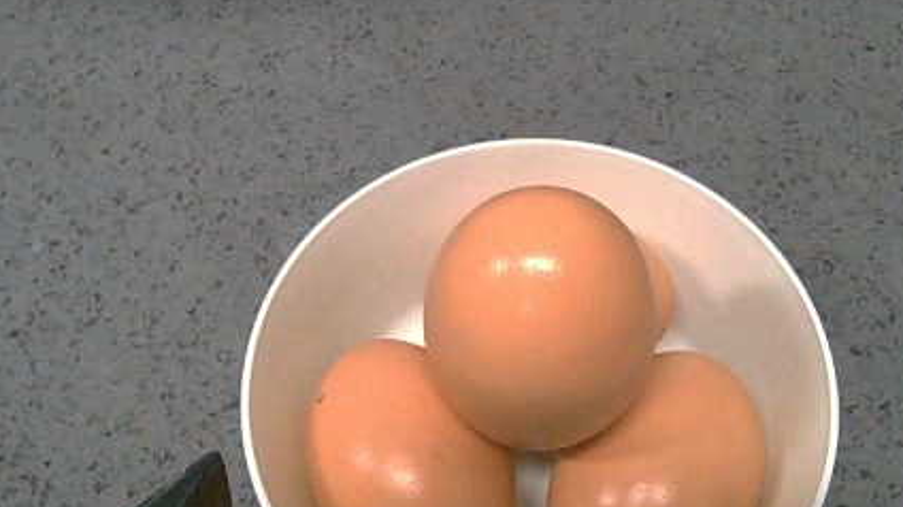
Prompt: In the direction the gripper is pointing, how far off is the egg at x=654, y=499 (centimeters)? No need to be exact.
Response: 4

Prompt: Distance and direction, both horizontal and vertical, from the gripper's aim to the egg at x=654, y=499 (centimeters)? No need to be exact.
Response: 2 to the right, 4 down

